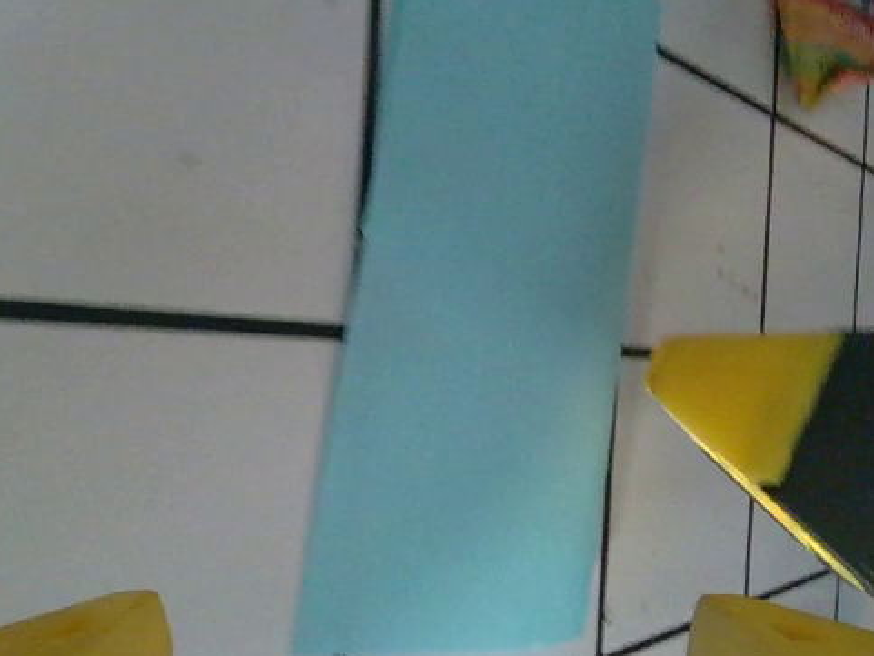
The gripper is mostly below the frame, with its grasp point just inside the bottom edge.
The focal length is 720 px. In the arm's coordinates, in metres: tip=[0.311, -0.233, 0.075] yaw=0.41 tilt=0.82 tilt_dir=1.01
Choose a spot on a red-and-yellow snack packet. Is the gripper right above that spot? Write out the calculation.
Red-and-yellow snack packet: pixel (851, 0)
Spot straight below the gripper: (205, 529)
Offset right in the picture: about 0.251 m
Offset up in the picture: about 0.170 m
Picture right, in the arm's axes = (cos(yaw), sin(yaw)) = (cos(0.41), sin(0.41)) = (0.917, 0.399)
Picture up, in the arm's axes = (-sin(yaw), cos(yaw)) = (-0.399, 0.917)
Move = offset right * picture right + offset up * picture up = 0.251 * (0.917, 0.399) + 0.170 * (-0.399, 0.917) = (0.162, 0.256) m
Target = tip + move = (0.311, -0.233) + (0.162, 0.256) = (0.473, 0.023) m
Distance to move = sqrt(0.162^2 + 0.256^2) = 0.303 m
Lined up (within 0.02 m)? 0.303 >= 0.02, so no
